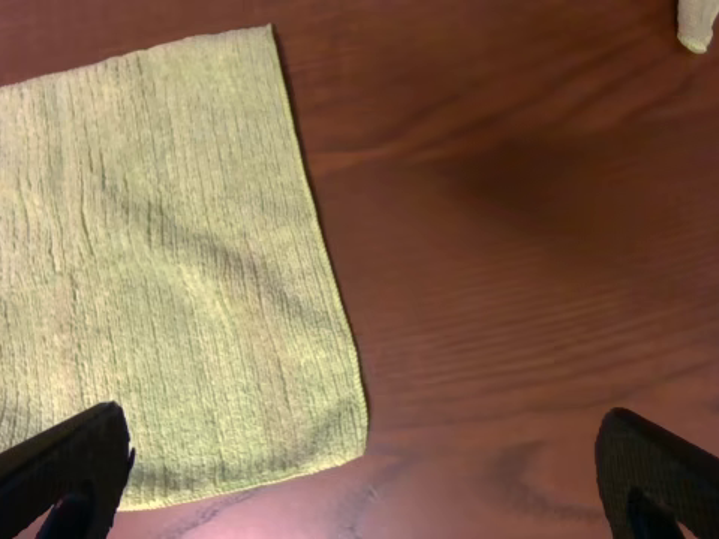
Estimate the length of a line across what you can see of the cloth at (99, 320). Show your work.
Physical span ≈ 30.3 cm
Edge pixels: (40, 79), (145, 508)
Span in pixels = √((145 - 40)² + (508 - 79)²) = 442 px
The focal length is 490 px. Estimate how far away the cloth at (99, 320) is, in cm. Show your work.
Depth = focal length · physical span / span in pixels = 490 · 30.3 / 442 = 33.6 cm
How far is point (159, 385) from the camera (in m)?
0.301
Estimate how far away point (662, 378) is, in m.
0.276
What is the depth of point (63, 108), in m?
0.341
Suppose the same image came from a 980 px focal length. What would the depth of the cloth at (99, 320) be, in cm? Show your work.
Depth = focal length · physical span / span in pixels = 980 · 30.3 / 442 = 67.2 cm
